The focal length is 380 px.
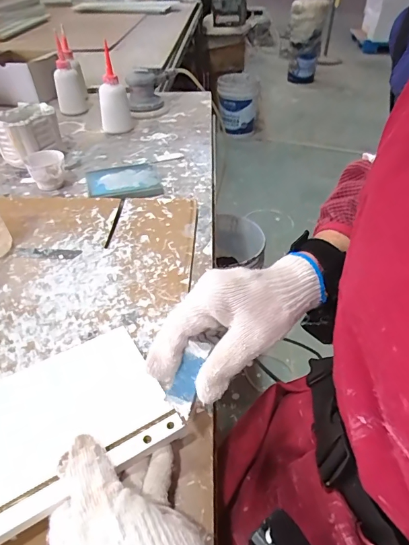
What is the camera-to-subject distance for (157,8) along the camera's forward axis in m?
2.084

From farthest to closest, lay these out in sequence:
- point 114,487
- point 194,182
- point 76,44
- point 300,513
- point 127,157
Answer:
point 76,44 > point 127,157 > point 194,182 > point 300,513 > point 114,487

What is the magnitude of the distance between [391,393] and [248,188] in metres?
2.028

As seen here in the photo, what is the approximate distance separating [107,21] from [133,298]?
6.573 feet

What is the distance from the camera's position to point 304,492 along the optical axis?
27.6 centimetres

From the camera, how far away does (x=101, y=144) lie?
77.9cm

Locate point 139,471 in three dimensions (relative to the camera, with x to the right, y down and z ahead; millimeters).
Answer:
(-48, 147, 282)

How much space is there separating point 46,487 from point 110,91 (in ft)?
2.384

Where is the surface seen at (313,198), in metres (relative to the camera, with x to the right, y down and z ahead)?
(0.605, -0.408, 2.114)

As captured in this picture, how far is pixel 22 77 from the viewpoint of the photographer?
3.167 feet

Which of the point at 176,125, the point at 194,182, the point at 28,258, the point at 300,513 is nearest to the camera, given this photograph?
the point at 300,513

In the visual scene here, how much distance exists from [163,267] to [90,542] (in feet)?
1.027

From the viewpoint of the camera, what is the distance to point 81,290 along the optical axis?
45.6cm

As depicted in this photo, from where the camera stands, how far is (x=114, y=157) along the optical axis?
732 mm

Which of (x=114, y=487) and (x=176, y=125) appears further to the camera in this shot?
(x=176, y=125)

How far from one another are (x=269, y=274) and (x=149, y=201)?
1.130 feet

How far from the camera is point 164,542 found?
20.7cm

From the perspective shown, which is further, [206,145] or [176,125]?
[176,125]

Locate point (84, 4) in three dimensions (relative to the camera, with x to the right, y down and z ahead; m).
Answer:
(-0.688, -1.535, 2.187)

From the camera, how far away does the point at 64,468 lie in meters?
0.261

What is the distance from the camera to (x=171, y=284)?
1.509 ft

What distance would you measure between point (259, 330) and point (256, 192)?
1.880m

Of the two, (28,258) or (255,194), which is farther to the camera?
(255,194)
